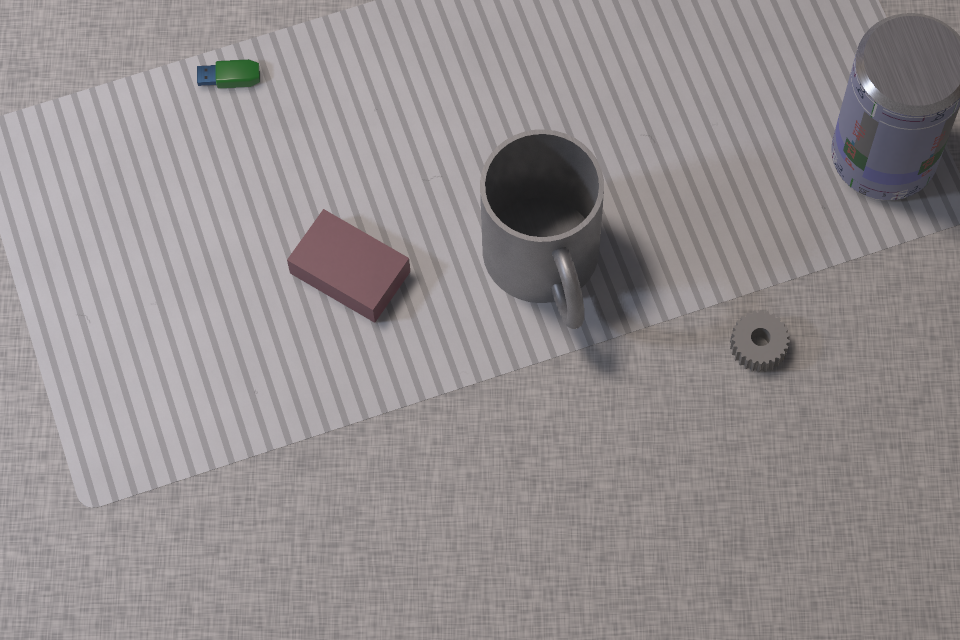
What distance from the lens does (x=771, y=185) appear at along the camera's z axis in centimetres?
144.9

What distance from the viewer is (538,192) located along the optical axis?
1.44 meters

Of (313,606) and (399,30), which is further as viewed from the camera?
(399,30)

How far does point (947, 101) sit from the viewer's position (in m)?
1.33

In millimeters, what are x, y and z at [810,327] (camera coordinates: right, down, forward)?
(198, 4, 1414)

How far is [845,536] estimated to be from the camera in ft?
4.48

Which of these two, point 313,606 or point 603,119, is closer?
point 313,606

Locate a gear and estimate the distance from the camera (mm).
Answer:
[763, 330], 1402 mm

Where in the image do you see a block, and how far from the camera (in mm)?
[349,265], 1411 mm

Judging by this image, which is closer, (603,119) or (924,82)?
(924,82)

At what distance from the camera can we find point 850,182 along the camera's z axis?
1438 mm

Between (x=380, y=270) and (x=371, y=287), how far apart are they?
0.040ft

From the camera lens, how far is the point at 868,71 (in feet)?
4.40

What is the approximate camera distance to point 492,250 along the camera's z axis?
1387mm

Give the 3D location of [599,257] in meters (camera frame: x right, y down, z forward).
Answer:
(0.073, -0.038, 1.433)

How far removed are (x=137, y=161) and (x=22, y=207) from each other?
0.08 meters

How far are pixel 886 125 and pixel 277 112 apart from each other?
0.38 metres

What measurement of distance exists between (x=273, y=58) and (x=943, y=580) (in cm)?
52.4

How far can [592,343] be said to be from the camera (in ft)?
4.63
